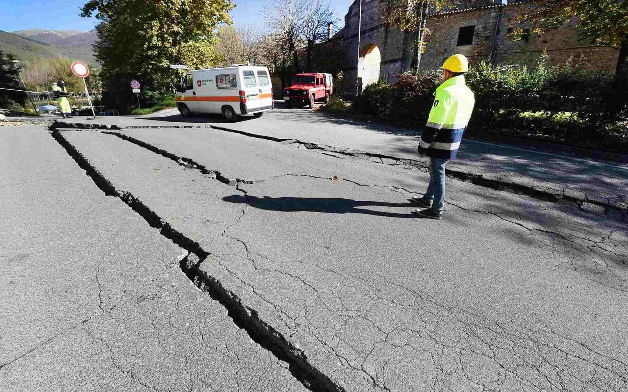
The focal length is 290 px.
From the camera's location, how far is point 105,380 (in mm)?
1724

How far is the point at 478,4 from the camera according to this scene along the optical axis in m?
25.0

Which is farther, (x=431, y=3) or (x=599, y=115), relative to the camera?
(x=431, y=3)

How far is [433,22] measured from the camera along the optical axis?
26.8 meters

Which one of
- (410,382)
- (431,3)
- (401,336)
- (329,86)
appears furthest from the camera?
(329,86)

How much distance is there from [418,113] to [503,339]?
35.5ft

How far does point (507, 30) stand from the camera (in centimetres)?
2312

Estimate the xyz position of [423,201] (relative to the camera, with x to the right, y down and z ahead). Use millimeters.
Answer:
(1576, 82, 4246)

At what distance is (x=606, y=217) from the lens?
4043 millimetres

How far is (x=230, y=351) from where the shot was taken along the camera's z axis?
75.6 inches

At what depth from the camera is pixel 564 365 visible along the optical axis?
73.3 inches

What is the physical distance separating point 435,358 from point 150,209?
3.77 meters

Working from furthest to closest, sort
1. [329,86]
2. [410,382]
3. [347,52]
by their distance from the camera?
[347,52]
[329,86]
[410,382]

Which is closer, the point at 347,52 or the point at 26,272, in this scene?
the point at 26,272

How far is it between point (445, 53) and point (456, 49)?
981 millimetres

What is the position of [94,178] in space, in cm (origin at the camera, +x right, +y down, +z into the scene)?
(-396, -31, 533)

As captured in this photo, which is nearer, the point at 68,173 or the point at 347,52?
the point at 68,173

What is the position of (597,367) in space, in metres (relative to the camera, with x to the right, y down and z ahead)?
(1.77, 1.08, 1.85)

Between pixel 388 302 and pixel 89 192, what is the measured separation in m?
4.83

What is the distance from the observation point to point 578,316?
226 centimetres

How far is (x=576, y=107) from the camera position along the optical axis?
25.8 ft

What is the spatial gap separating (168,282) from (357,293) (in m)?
1.63

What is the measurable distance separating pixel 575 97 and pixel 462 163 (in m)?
4.43
